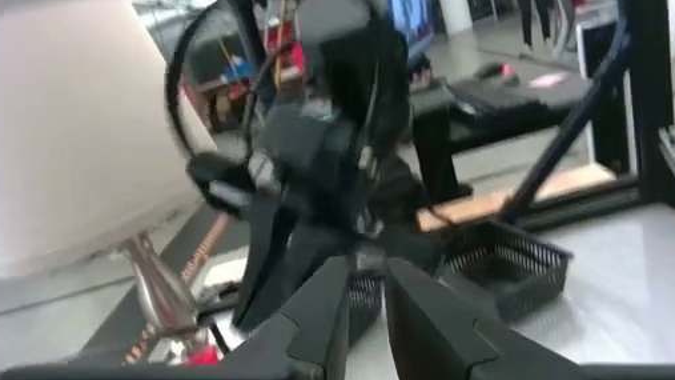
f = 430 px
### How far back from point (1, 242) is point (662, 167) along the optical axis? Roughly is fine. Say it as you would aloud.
twenty-five centimetres

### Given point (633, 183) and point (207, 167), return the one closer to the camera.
point (207, 167)

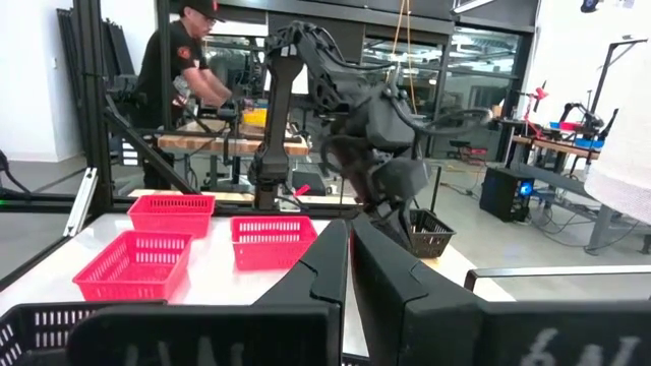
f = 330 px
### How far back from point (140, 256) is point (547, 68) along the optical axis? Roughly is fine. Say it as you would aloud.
three hundred forty-eight centimetres

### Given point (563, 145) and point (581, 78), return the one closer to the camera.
point (563, 145)

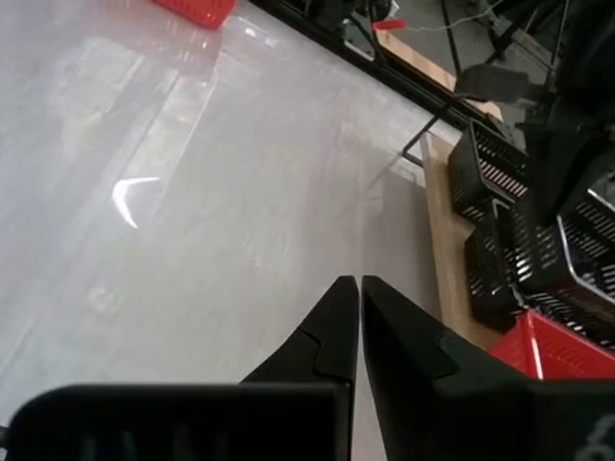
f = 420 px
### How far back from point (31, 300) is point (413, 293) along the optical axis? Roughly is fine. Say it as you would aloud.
fifteen centimetres

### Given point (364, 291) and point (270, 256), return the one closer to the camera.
point (364, 291)

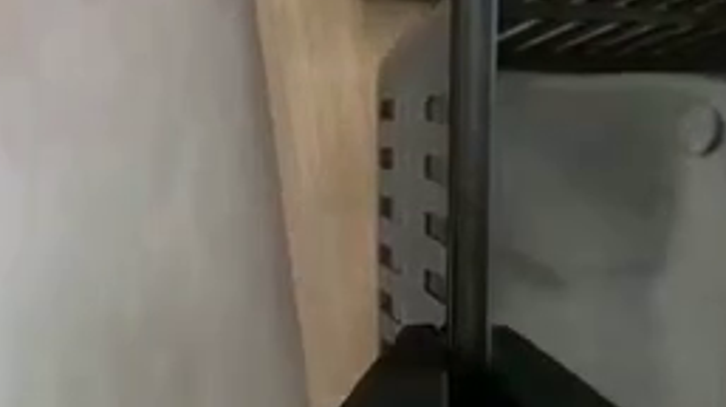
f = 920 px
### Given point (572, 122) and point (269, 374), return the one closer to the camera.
point (572, 122)

